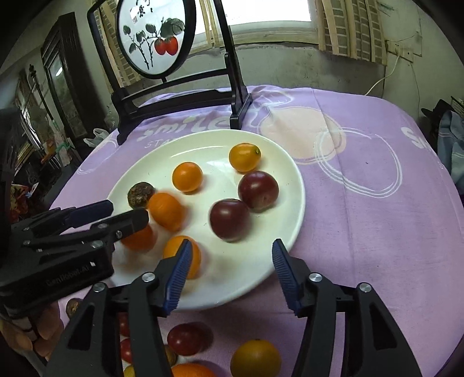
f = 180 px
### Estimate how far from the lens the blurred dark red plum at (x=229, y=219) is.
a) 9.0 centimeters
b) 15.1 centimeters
b

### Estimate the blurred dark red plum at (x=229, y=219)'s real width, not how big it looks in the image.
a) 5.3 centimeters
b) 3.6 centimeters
b

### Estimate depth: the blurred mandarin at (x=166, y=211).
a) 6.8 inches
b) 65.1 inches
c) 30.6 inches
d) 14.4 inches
a

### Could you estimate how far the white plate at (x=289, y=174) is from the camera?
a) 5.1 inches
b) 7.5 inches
b

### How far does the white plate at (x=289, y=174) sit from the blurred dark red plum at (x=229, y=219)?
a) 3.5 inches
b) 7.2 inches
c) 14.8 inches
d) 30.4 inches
a

